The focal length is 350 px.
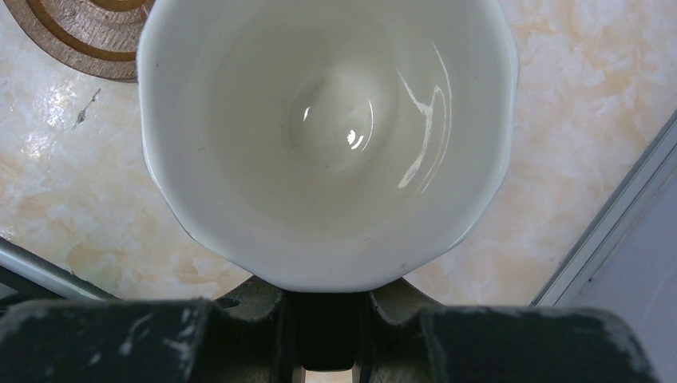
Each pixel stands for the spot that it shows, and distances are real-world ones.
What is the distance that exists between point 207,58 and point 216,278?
156 mm

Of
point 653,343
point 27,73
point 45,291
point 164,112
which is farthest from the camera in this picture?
point 653,343

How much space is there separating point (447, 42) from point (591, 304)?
0.738 feet

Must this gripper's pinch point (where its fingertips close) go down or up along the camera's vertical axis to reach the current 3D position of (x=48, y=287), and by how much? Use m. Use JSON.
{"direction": "down", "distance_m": 0.035}

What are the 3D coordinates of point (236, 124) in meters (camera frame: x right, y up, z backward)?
(-0.026, 0.018, -0.089)

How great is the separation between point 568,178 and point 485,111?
16.3 centimetres

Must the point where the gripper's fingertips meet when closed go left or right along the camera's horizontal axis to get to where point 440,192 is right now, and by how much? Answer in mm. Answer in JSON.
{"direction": "right", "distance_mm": 28}

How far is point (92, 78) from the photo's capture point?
182 mm

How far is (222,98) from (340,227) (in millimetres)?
43

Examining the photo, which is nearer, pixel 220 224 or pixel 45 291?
pixel 220 224

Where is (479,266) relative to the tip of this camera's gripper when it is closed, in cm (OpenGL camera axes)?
(9.0, -2.4, -6.2)

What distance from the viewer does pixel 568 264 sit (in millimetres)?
213

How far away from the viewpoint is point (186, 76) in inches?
2.95

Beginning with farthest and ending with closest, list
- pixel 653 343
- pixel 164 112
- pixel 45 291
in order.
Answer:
1. pixel 653 343
2. pixel 45 291
3. pixel 164 112

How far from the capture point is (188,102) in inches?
3.01

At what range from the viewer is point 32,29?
16.9cm

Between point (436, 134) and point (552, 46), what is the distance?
0.516ft

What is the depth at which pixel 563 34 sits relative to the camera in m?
0.19

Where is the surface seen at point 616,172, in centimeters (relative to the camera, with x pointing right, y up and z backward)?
(16.7, 1.3, -20.4)

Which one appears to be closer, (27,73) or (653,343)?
(27,73)

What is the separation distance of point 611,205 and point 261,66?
224mm

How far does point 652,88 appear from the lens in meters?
0.20

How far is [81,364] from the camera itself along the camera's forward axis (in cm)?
3.1

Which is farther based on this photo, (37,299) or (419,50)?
(37,299)

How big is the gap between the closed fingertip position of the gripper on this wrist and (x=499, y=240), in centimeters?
11.8

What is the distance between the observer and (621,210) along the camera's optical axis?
209 mm

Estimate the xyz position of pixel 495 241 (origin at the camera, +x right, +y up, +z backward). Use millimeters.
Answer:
(95, -29, -208)
